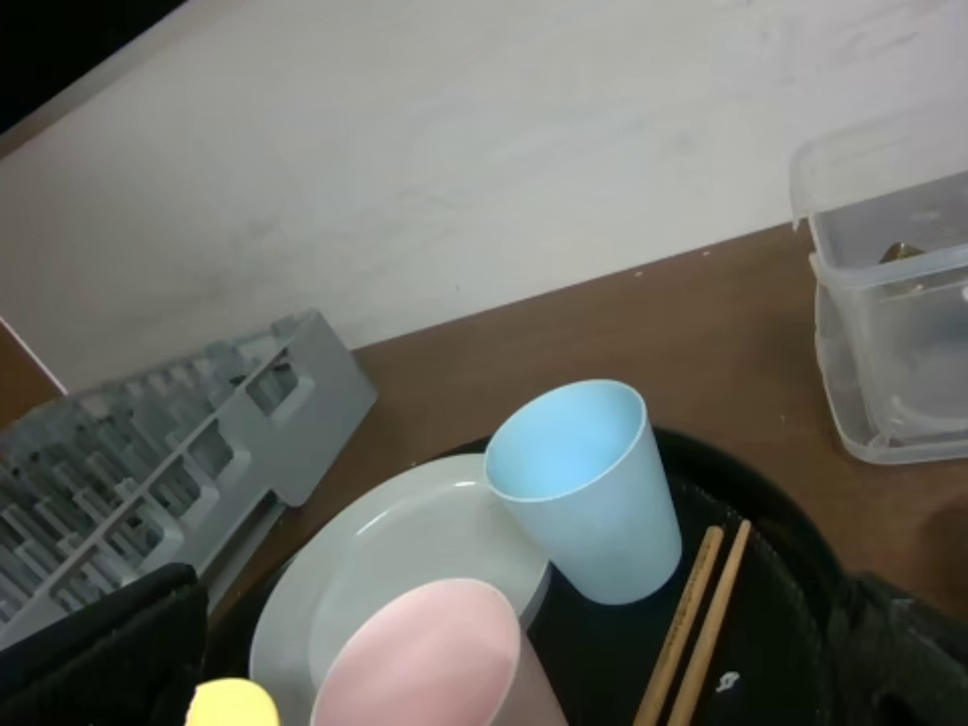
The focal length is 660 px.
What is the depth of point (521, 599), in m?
0.333
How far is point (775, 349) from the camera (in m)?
0.425
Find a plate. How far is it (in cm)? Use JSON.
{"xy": [428, 531], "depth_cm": 41.3}
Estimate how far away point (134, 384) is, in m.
0.723
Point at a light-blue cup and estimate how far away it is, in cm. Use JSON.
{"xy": [571, 454], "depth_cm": 32.5}
